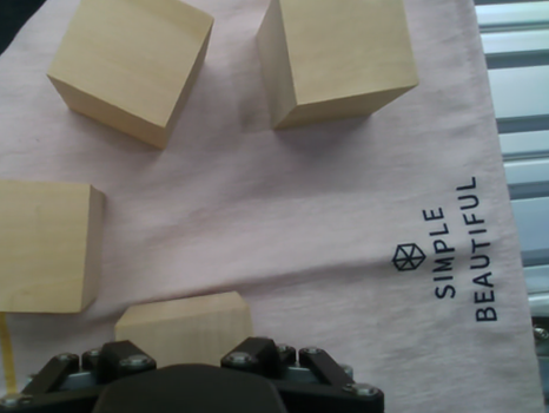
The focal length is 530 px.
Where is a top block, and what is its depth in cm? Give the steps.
Location: (337, 57)
Edges: (261, 62), (409, 39)
Span in the image = √((409 − 261)² + (62 − 39)²) = 150 px
Actual span ≈ 7.7 cm
Distance from the camera = focal length × actual span / span in the image = 530 × 7.7 / 150 = 27.2 cm
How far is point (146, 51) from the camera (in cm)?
24.9
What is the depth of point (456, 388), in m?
0.303
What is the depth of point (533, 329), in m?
0.301
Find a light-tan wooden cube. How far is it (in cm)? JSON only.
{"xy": [185, 330], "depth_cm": 24.1}
